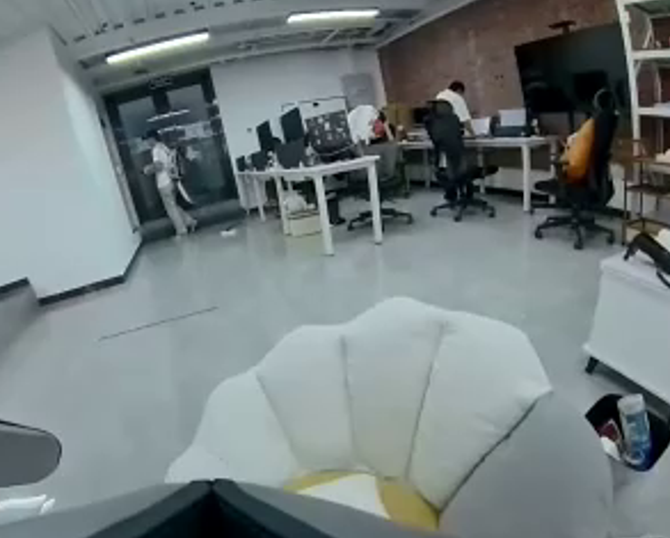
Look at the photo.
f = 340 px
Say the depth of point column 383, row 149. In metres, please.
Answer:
About 3.61 m.
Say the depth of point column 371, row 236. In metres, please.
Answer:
About 3.45 m.
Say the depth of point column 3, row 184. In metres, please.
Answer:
About 2.41 m.
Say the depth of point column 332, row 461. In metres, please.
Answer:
About 0.75 m.
